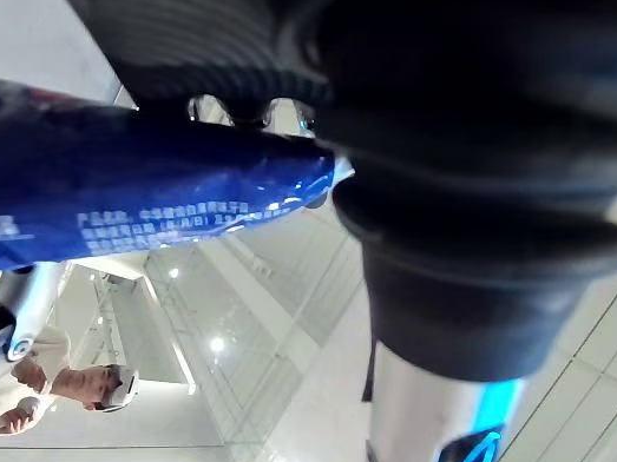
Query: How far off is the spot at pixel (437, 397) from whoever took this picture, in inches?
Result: 3.2
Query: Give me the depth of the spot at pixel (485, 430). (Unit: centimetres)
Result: 8.7
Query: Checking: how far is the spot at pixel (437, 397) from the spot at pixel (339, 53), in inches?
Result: 3.0
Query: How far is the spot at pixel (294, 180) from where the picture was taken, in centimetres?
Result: 7.6
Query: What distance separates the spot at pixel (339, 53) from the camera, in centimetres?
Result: 6.3
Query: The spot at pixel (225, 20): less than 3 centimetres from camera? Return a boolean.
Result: False
